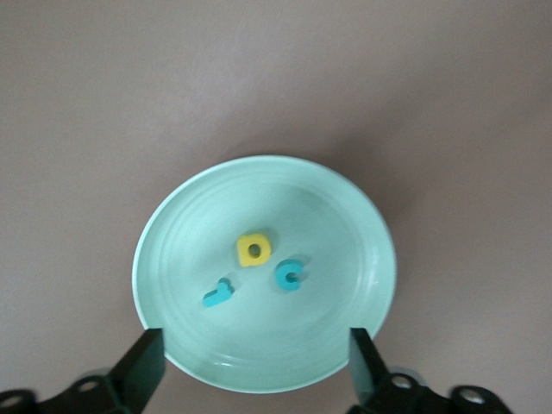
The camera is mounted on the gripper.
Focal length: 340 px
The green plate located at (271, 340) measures 0.196 meters across.
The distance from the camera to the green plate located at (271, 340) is 0.285 meters.
